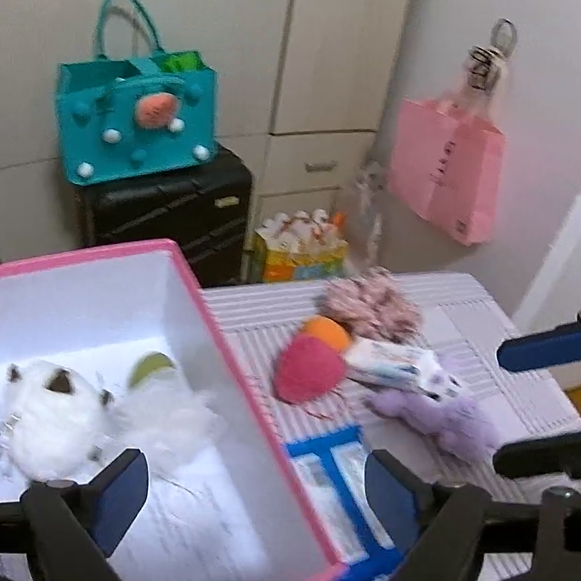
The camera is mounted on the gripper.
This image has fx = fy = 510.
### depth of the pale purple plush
0.398m

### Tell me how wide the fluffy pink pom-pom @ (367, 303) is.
0.095m

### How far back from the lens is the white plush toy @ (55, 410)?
0.314m

